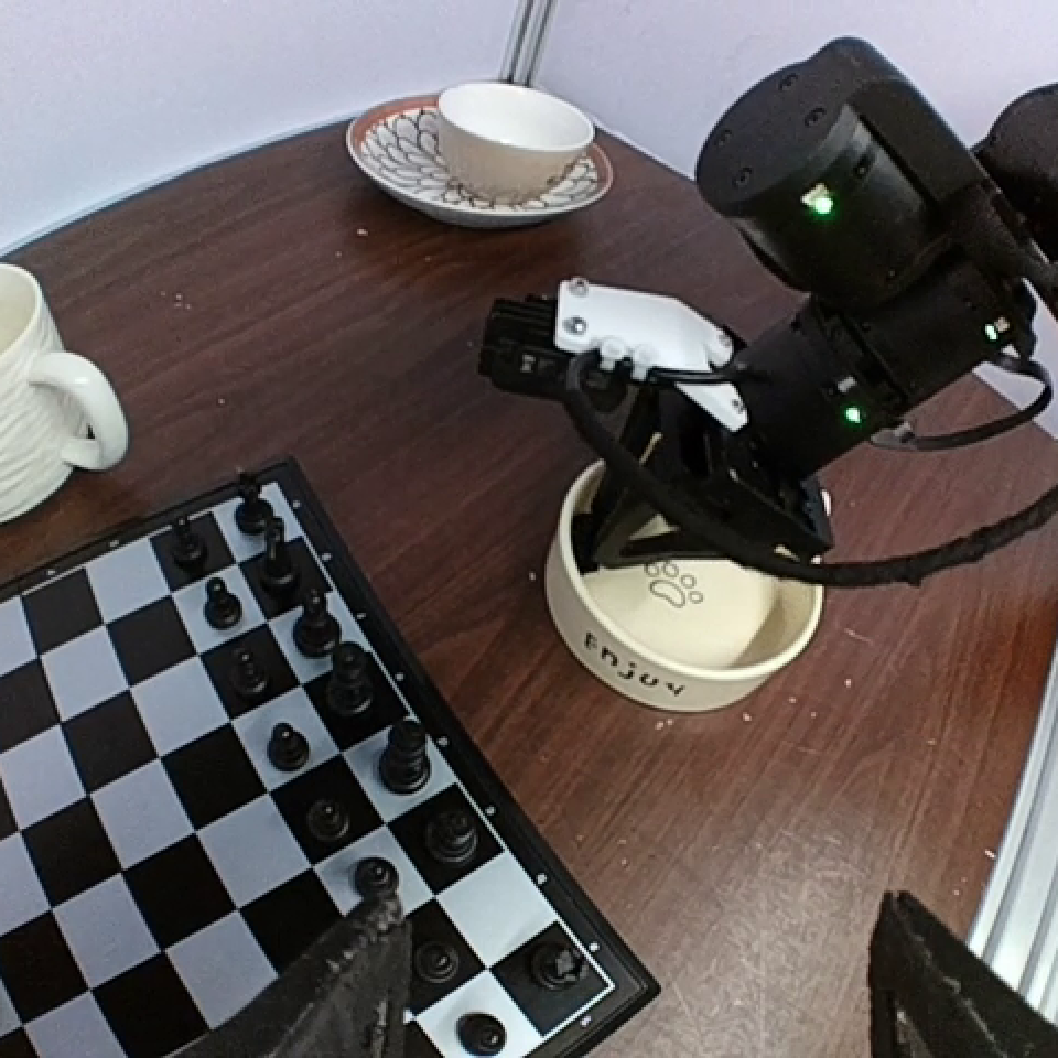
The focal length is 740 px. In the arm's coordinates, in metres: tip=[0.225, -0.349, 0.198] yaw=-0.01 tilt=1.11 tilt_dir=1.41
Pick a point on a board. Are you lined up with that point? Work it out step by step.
Board: at (98, 761)
Spot straight below the gripper: (496, 996)
Offset right in the picture ≈ -0.160 m
Offset up in the picture ≈ 0.054 m
Picture right, in the arm's axes = (cos(yaw), sin(yaw)) = (cos(-0.01), sin(-0.01)) = (1.000, -0.010)
Picture up, in the arm's axes = (-sin(yaw), cos(yaw)) = (0.010, 1.000)
Move = offset right × picture right + offset up × picture up = -0.160 × (1.000, -0.010) + 0.054 × (0.010, 1.000) = (-0.159, 0.056) m
Target = tip + move = (0.225, -0.349) + (-0.159, 0.056) = (0.066, -0.293) m
Distance to move = √((-0.159)² + 0.056²) = 0.169 m
Lined up (within 0.02 m)? 0.169 ≥ 0.02, so no
